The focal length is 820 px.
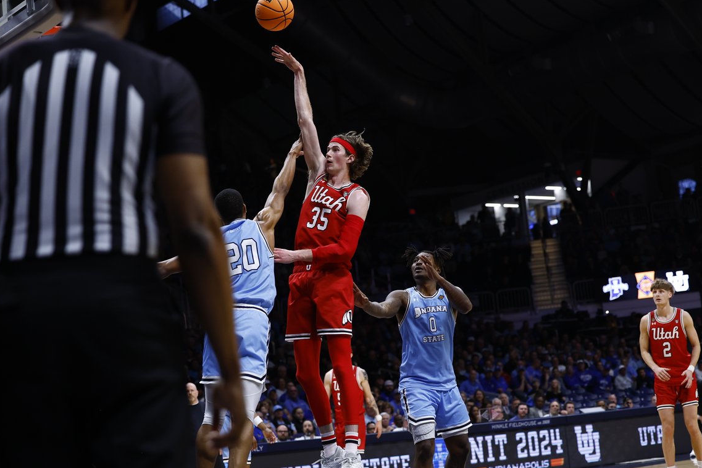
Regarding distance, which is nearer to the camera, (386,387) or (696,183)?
(386,387)

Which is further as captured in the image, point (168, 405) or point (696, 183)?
point (696, 183)

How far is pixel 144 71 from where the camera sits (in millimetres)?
2053

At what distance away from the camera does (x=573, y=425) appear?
14.3 meters

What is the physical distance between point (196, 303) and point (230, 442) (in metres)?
0.36

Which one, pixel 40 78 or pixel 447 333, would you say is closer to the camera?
pixel 40 78

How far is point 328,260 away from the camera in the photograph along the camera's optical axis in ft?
19.7

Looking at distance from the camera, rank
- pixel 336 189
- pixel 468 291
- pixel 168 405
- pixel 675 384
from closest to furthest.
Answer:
pixel 168 405 → pixel 336 189 → pixel 675 384 → pixel 468 291

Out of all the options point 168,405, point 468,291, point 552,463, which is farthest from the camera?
point 468,291

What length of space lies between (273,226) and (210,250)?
13.9 ft

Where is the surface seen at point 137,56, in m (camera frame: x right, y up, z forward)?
(-0.54, 0.45, 2.08)

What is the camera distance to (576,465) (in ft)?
46.4

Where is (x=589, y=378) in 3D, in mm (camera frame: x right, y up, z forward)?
(5752, -3486, 19824)

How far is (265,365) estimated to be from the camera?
5598 millimetres

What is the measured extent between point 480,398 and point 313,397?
1114 cm

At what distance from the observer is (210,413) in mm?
5469

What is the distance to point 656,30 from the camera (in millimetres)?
20831

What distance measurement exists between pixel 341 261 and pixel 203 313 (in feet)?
13.5

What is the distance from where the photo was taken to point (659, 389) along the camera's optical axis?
9808 mm

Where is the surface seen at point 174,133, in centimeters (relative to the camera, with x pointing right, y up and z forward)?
(-44, 25, 205)

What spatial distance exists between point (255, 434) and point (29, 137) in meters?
12.2

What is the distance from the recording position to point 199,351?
18302 mm

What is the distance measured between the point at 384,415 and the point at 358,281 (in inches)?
418
